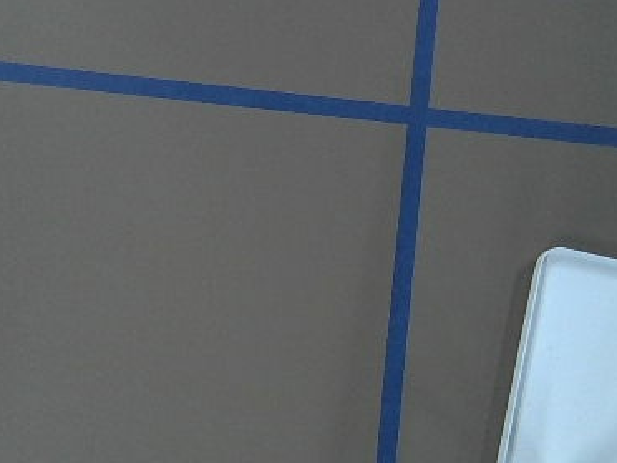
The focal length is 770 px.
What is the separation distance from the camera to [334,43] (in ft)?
1.329

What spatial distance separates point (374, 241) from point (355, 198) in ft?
0.079

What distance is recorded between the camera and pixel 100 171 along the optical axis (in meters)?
0.395

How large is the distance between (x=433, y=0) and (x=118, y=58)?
0.168 meters

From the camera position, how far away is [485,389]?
0.393m

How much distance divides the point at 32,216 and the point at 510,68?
0.259 meters

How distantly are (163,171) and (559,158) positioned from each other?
0.673 ft

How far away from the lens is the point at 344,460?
38.7 cm

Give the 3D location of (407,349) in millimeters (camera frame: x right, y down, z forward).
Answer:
(50, 60, 393)

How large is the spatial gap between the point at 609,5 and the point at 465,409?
22.4 cm

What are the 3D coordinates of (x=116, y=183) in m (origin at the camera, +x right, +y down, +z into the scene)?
(-0.099, -0.025, 0.395)

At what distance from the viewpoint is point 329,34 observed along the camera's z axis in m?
0.406

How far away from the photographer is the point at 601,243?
40.1 centimetres

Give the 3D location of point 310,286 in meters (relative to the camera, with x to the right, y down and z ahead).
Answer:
(0.001, 0.028, 0.394)

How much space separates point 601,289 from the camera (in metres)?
0.396

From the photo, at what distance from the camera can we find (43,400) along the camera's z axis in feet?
1.261

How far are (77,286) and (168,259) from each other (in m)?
0.048

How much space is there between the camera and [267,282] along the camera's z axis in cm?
39.3
